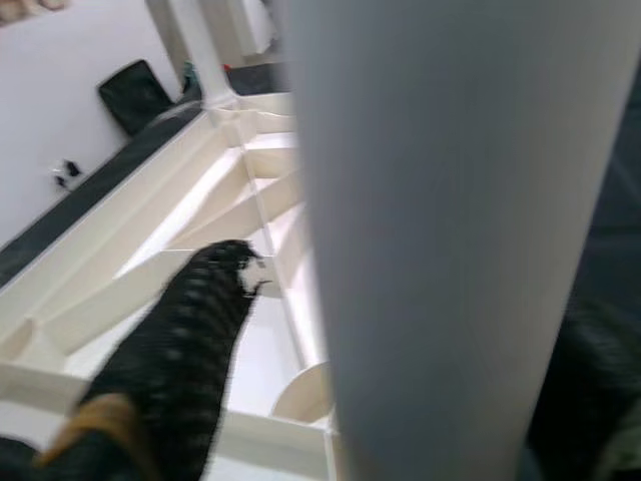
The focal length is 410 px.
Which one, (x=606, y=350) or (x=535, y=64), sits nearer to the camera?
(x=535, y=64)

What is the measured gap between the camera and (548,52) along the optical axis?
32 mm

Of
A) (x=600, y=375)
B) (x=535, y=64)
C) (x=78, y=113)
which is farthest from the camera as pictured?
(x=78, y=113)

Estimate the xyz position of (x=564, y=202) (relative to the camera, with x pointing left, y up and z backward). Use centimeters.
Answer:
(-2.5, 0.3, -4.1)

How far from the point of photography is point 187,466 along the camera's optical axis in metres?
0.06

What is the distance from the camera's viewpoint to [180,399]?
0.06m

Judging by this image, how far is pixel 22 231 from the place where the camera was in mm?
444

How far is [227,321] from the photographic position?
75 millimetres

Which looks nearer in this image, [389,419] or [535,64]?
[535,64]

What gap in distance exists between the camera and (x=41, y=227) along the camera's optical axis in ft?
1.44

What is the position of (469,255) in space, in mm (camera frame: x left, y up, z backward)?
(-15, -2, -42)

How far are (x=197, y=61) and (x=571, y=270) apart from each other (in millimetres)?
514

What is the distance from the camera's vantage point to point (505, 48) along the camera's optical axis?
3.2 centimetres

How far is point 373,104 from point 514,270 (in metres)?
0.02

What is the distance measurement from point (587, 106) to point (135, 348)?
2.58 inches

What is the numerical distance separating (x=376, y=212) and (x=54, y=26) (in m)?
0.96

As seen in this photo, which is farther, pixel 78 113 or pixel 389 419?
pixel 78 113

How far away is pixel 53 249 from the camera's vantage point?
307 mm

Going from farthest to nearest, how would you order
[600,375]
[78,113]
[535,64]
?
1. [78,113]
2. [600,375]
3. [535,64]

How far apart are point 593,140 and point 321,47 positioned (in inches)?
1.07

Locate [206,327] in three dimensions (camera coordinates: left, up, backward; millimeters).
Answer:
(19, -15, -68)

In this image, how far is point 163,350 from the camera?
61 millimetres
